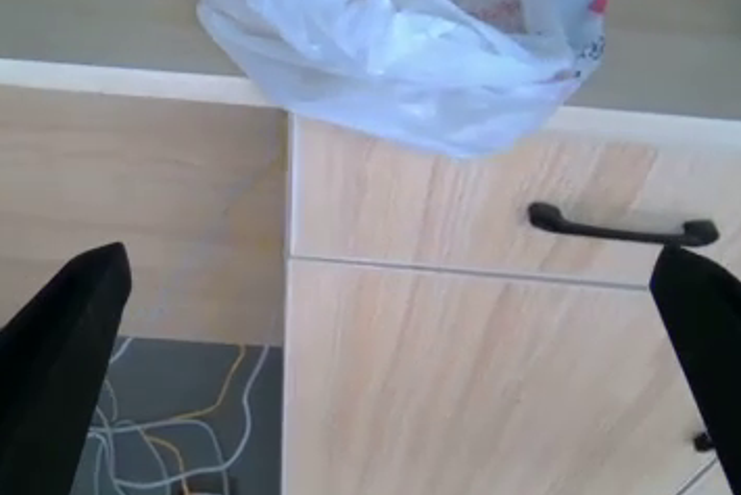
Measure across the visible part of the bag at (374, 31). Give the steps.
True size ~ 23.8 cm
Edge pixels: (207, 31), (602, 31)
Size in pixels = 602 - 207 = 395 px
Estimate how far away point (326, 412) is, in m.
0.67
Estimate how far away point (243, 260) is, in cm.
120.0
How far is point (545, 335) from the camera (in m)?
0.56
